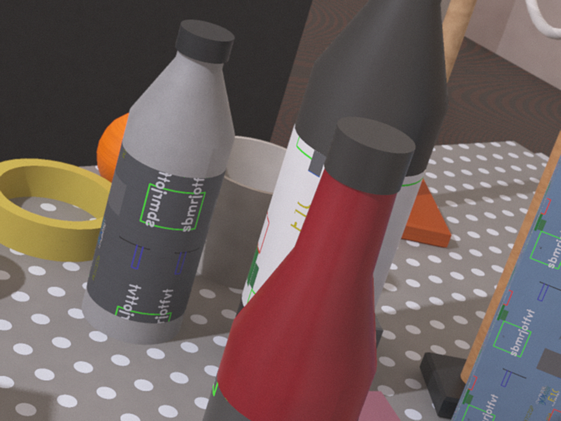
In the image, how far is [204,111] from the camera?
65.7cm

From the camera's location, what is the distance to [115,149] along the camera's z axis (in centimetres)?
83.9

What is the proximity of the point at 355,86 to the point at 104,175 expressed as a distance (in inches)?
11.11

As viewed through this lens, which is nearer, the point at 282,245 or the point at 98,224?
the point at 282,245

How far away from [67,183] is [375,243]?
426 millimetres

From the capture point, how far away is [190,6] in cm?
135.2

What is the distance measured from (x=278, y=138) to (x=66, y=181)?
205.0 centimetres

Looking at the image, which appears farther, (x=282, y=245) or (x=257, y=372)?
(x=282, y=245)

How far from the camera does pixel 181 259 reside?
0.69 meters

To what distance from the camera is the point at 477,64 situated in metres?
3.97

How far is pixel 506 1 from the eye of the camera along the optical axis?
4.11m

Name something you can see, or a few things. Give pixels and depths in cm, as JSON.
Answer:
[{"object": "bottle", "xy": [319, 294], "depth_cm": 45.3}]

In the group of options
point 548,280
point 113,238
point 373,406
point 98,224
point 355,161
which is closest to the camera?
point 355,161

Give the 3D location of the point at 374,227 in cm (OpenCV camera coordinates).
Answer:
(3.4, 0.6, 44.7)

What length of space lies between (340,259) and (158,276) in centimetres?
25.7

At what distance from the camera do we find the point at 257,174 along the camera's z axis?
83.7cm

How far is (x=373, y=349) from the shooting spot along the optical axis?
473mm

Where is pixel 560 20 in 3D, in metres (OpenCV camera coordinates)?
(0.909, -0.616, 3.951)
